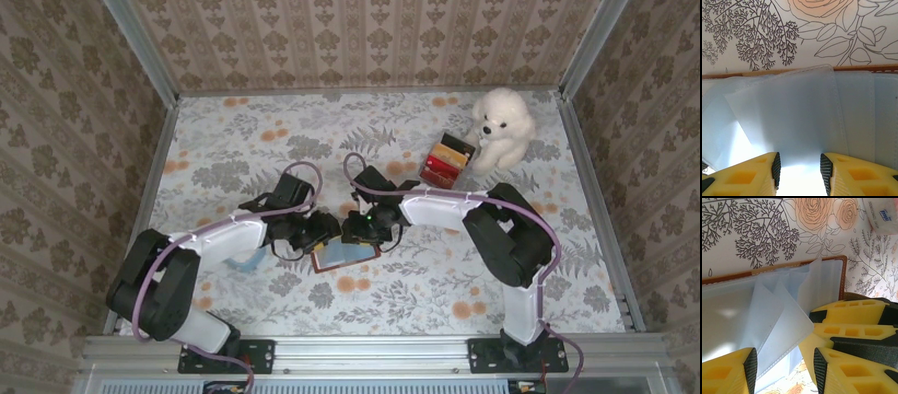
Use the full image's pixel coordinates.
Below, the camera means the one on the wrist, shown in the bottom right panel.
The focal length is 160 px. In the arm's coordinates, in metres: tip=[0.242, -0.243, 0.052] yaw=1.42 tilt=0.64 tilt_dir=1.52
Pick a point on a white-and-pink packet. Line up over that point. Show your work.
White-and-pink packet: at (885, 214)
Going straight down, the gripper lands at: (765, 335)
Offset right in the image ≈ 0.124 m
Offset up in the image ≈ 0.080 m
Image right, in the arm's axes = (cos(yaw), sin(yaw)) = (cos(1.42), sin(1.42)) = (0.150, 0.989)
Image up, in the arm's axes = (-sin(yaw), cos(yaw)) = (-0.989, 0.150)
Move = offset right * image right + offset up * image up = 0.124 * (0.150, 0.989) + 0.080 * (-0.989, 0.150) = (-0.061, 0.135) m
Goal = tip + move = (0.242, -0.243) + (-0.061, 0.135) = (0.181, -0.108) m
Distance to move = sqrt((-0.061)^2 + 0.135^2) = 0.148 m
Lined up before moving (within 0.02 m)? 0.148 >= 0.02, so no
